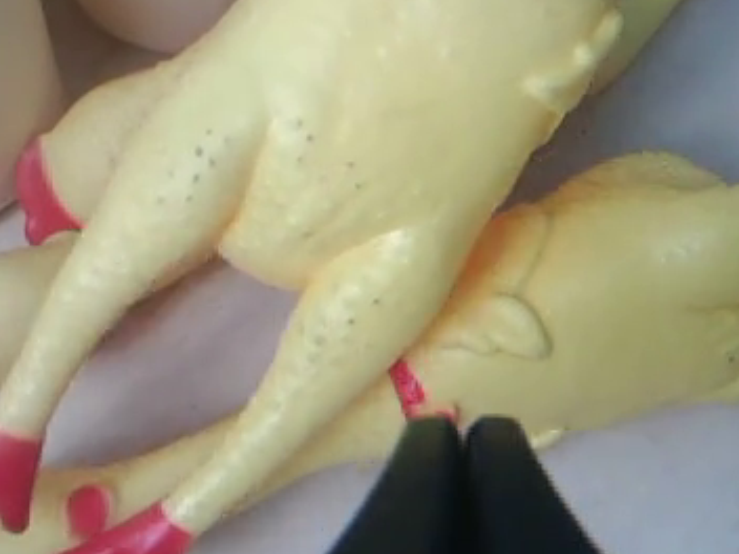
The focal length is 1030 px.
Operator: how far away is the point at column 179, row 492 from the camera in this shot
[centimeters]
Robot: The camera is 26.0 cm from the point at column 179, row 492.
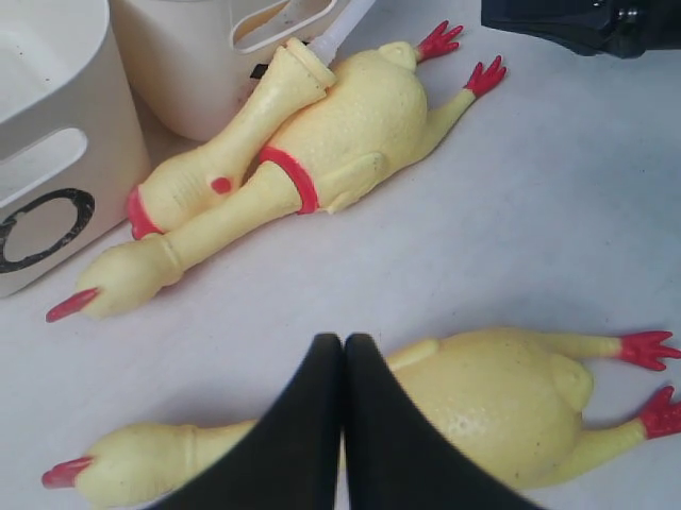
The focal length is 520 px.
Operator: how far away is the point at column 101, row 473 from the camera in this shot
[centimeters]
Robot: The camera is 24.6 cm from the point at column 101, row 473.
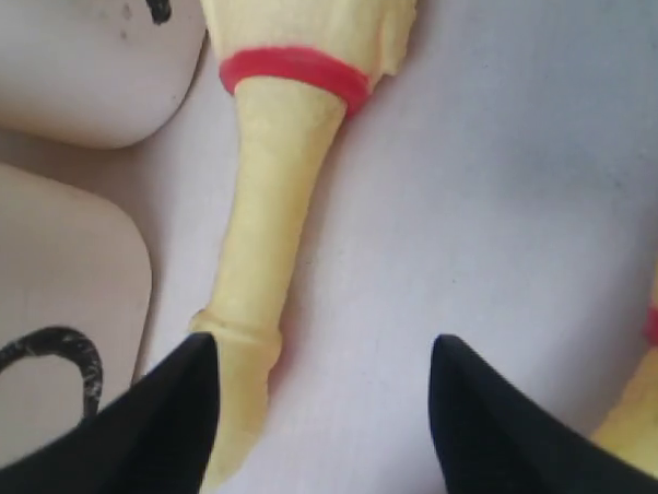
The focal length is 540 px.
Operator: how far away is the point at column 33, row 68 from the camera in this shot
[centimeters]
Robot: The camera is 18.0 cm from the point at column 33, row 68.
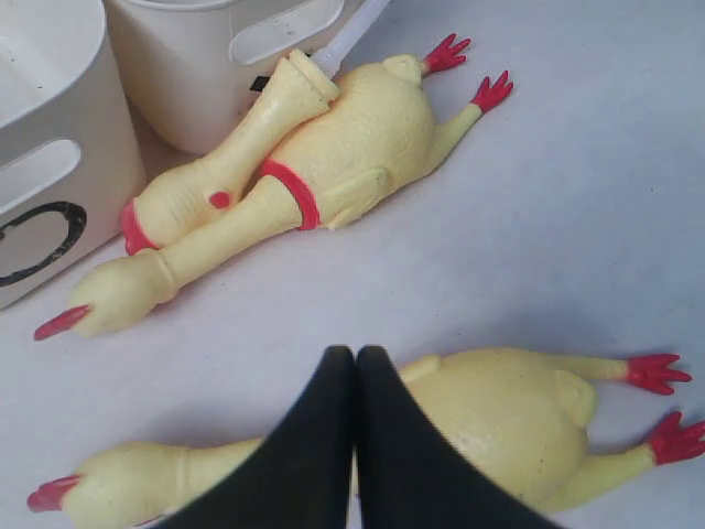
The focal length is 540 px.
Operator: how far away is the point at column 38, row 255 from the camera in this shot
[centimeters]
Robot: The camera is 30.5 cm from the point at column 38, row 255.
